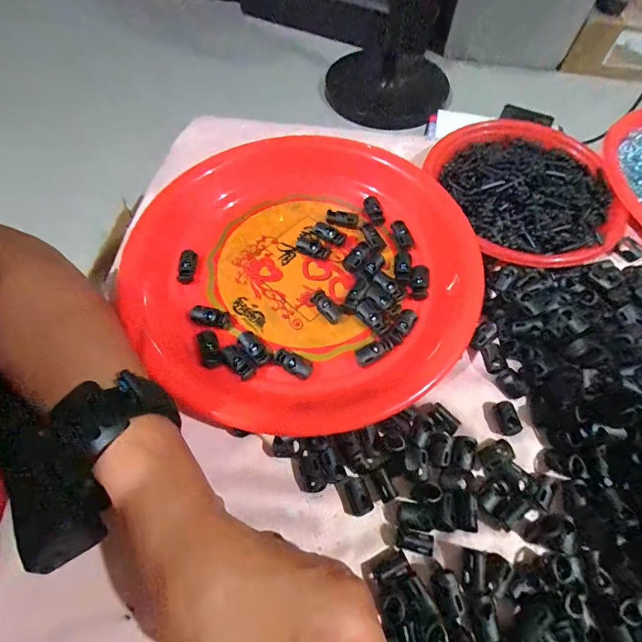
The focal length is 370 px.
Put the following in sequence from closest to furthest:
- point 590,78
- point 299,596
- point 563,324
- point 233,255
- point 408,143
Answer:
point 299,596 → point 563,324 → point 233,255 → point 408,143 → point 590,78

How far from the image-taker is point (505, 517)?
8.26 inches

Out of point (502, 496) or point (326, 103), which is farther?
point (326, 103)

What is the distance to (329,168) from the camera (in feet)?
1.070

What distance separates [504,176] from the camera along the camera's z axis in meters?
0.314

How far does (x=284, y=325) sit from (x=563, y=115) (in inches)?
59.59

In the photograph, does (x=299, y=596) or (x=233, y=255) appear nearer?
(x=299, y=596)

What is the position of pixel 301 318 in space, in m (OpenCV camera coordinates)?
(-0.015, -0.002, 0.279)

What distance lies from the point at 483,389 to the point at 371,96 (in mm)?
1405

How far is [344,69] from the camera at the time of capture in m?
1.216

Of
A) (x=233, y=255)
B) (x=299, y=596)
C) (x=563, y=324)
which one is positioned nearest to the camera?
(x=299, y=596)

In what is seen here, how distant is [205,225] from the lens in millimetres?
316

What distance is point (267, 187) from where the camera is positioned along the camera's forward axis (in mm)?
332

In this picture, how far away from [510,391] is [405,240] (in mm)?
140

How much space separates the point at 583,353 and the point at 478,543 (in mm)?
131

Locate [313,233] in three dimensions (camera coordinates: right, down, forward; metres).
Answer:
(-0.006, -0.072, 0.308)

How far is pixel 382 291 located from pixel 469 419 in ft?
0.352

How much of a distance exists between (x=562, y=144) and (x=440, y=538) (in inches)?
13.57

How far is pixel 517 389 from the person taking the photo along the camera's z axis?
249mm

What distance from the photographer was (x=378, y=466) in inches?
9.08

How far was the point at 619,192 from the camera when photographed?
0.310 metres

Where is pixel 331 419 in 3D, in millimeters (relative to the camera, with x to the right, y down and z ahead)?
(7, 61, 233)

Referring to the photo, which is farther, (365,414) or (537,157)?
(537,157)
